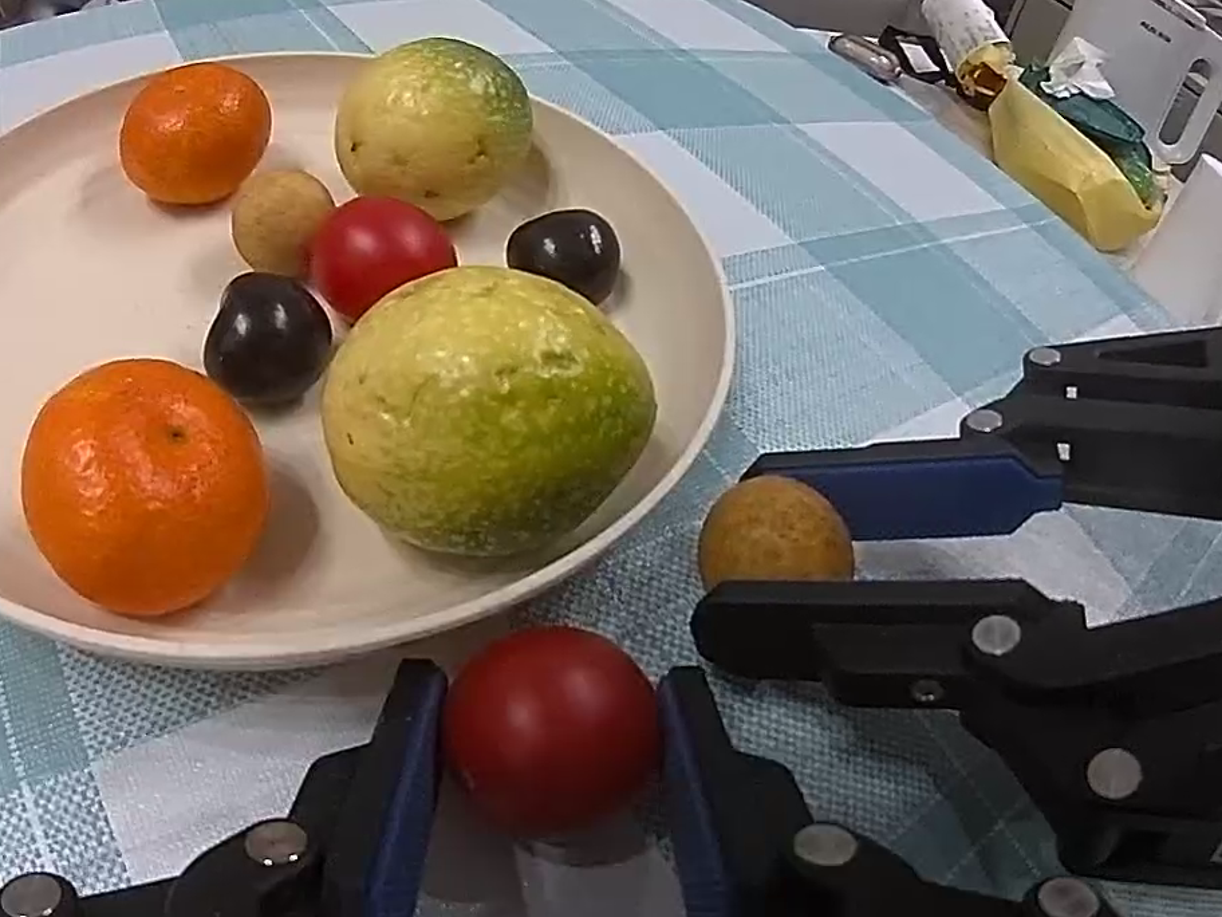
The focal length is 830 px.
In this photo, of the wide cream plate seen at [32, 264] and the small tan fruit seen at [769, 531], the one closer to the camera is the small tan fruit.
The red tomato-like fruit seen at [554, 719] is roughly 2.9 cm across.
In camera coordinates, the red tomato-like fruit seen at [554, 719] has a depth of 10.3 cm.
